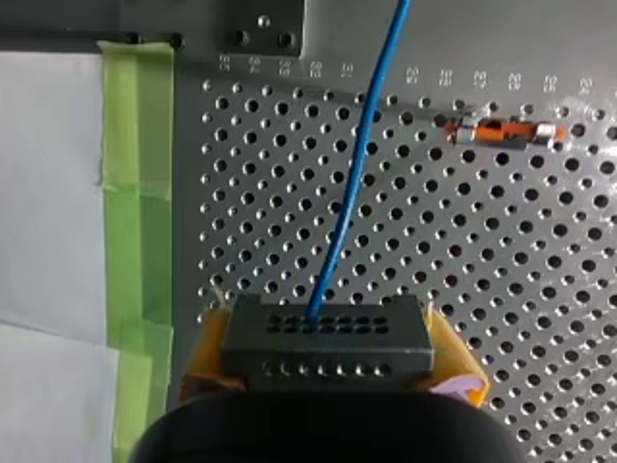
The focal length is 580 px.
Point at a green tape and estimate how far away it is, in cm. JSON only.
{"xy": [137, 64], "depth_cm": 38.3}
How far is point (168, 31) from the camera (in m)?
0.374
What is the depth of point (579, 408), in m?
0.382
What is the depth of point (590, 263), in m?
0.364
